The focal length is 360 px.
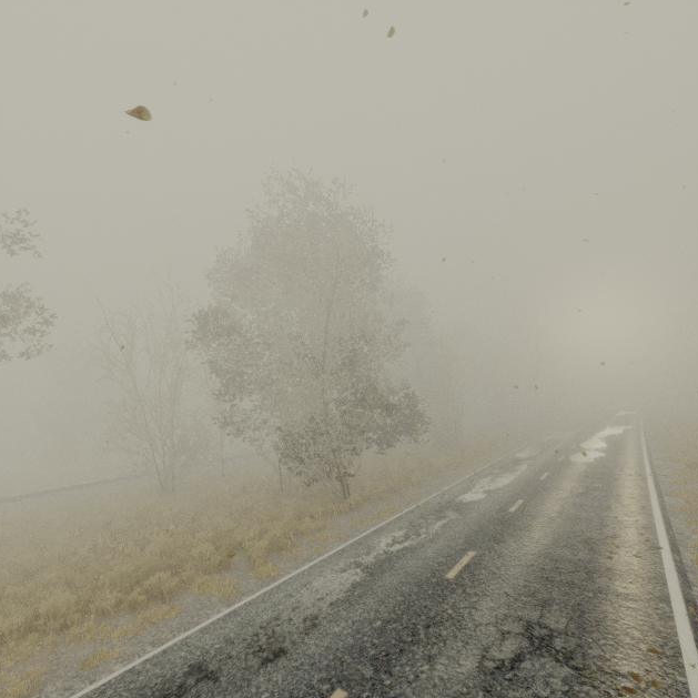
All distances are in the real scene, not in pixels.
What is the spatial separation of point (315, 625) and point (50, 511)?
22277mm

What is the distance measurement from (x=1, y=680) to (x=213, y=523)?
871 cm

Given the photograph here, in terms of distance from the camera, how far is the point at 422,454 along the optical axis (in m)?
27.8

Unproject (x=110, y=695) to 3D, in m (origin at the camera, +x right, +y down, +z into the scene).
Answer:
(-3.47, 5.04, 5.12)

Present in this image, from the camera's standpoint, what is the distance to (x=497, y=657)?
4929 millimetres

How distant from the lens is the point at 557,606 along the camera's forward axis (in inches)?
237

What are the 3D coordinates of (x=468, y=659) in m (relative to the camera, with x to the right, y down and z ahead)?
(1.68, 4.37, 4.94)

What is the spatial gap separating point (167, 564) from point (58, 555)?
5762mm

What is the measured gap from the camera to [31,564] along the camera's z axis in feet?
35.8

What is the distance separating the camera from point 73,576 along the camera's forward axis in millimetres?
9249

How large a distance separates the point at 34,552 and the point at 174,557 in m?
5.72

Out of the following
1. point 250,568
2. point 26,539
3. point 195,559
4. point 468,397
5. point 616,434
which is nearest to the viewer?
point 250,568

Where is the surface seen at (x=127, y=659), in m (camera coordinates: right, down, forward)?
(-3.91, 5.48, 6.20)

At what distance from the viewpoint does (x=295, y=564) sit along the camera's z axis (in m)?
9.65

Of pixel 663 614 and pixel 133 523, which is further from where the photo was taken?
pixel 133 523

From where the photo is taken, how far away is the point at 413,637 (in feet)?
18.1

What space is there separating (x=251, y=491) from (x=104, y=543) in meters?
8.08

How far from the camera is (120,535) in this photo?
13047mm

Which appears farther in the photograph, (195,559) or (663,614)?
(195,559)

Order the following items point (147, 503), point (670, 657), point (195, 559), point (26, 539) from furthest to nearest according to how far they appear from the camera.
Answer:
1. point (147, 503)
2. point (26, 539)
3. point (195, 559)
4. point (670, 657)

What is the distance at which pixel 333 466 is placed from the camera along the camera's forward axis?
15.3 meters

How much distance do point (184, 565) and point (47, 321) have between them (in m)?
10.4
